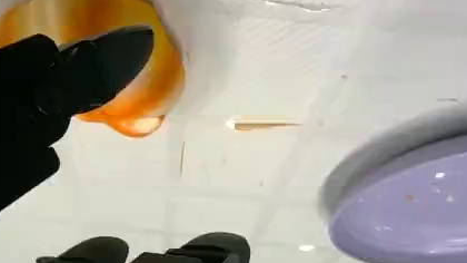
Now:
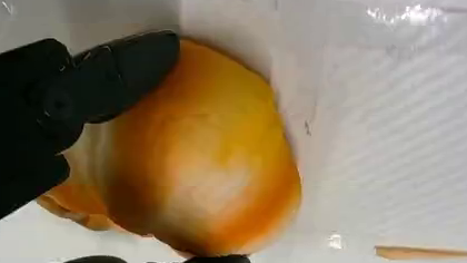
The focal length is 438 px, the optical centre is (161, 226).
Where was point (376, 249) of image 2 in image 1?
[234, 125]
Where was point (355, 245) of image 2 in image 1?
[222, 123]
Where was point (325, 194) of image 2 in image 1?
[201, 94]
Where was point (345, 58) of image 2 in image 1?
[204, 19]
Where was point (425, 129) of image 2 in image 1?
[251, 56]
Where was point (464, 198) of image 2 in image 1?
[275, 93]
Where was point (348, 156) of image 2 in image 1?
[212, 72]
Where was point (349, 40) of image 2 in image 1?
[206, 9]
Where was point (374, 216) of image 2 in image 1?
[230, 106]
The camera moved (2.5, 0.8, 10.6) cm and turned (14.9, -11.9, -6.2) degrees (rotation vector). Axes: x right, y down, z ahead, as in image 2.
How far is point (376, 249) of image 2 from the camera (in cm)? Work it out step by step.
Match in image 1: (234, 125)
Lens distortion: small
With the camera's turn undone = (234, 125) rotated by (-14.9, 11.9, 6.2) degrees = (334, 252)
Shift in x = 334 - 376 = -42 px
Pixels from centre = 334 - 161 = 173 px
Depth = (focal length * move right - pixels from centre * move ahead) / shift = (438 * 2.5 - 173 * 10.6) / (-42) = (1095 - 1833.8) / (-42) = -738.8 / (-42) = 17.6 cm
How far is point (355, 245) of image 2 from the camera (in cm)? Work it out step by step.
Match in image 1: (222, 123)
Lens distortion: small
With the camera's turn undone = (222, 123) rotated by (-14.9, 11.9, 6.2) degrees = (322, 249)
Shift in x = 322 - 355 = -33 px
Pixels from centre = 322 - 161 = 161 px
Depth = (focal length * move right - pixels from centre * move ahead) / shift = (438 * 2.5 - 161 * 10.6) / (-33) = (1095 - 1706.6) / (-33) = -611.6 / (-33) = 18.5 cm
